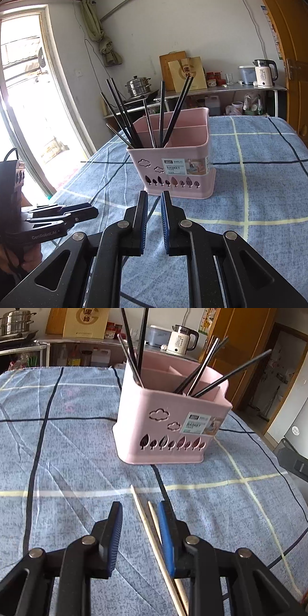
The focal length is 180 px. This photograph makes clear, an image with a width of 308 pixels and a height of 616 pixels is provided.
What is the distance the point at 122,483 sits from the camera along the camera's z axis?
212 mm

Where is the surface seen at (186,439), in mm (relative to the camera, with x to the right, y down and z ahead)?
(47, -31, 249)

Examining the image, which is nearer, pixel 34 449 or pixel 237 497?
pixel 34 449

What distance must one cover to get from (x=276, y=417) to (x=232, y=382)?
4.806 feet

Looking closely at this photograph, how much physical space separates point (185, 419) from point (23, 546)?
0.766ft

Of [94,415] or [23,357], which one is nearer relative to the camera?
[94,415]

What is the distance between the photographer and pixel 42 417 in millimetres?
255

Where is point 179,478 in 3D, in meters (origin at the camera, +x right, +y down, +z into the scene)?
(0.036, 0.024, 0.246)

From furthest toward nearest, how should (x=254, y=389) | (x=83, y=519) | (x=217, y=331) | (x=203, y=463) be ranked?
1. (x=254, y=389)
2. (x=217, y=331)
3. (x=203, y=463)
4. (x=83, y=519)

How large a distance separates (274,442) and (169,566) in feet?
10.077

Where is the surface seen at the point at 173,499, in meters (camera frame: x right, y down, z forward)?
(0.025, 0.047, 0.218)

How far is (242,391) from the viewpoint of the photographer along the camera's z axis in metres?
1.691

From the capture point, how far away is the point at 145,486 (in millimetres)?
221

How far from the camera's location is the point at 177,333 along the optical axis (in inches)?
39.68

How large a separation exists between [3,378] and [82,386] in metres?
0.273

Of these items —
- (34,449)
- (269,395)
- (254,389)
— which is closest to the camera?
(34,449)

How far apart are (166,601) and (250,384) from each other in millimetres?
3421

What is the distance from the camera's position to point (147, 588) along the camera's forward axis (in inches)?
5.28

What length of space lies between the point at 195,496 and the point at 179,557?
0.171 metres

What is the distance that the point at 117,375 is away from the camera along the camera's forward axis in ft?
1.511

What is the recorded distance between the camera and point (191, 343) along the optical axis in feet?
3.588

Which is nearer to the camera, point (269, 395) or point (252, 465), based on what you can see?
point (252, 465)

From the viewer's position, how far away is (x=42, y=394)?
30.5 cm
